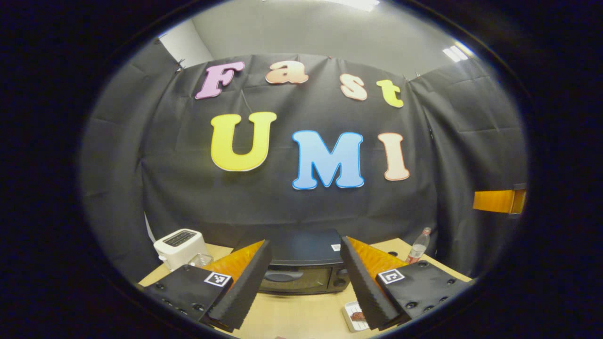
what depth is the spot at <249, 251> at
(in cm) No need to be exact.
12
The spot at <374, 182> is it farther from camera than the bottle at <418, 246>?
Yes.
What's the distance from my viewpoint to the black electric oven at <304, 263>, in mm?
318
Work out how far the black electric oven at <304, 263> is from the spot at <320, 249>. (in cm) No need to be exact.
9
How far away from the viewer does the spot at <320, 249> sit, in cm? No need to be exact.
39
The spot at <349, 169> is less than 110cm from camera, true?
Yes.
